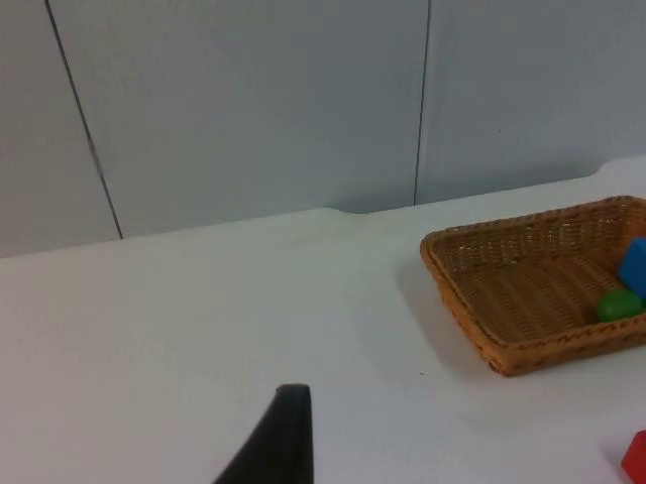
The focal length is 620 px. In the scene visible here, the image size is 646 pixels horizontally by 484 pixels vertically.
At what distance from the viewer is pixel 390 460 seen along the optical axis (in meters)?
0.541

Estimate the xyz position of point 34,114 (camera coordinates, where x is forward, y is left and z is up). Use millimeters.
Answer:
(671, 314, 149)

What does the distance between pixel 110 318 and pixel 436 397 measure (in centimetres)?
36.1

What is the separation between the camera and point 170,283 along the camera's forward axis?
0.726 metres

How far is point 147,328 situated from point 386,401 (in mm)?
269

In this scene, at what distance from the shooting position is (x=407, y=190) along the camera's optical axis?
86.3 centimetres

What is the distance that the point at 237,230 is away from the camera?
2.643ft

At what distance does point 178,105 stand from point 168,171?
0.292 ft

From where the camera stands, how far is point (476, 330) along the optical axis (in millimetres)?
578

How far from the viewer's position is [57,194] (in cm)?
73.7

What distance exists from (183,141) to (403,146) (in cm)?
28.2

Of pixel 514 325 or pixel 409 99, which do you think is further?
pixel 409 99

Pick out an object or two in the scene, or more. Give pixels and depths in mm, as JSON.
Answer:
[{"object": "basket", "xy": [525, 353], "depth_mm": 553}]

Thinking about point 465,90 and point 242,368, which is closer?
point 242,368

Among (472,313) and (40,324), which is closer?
(472,313)

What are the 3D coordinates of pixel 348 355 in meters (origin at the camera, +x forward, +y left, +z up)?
(0.635, -0.022, -0.105)

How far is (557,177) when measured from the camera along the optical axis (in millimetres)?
917

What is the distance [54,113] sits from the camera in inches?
26.58
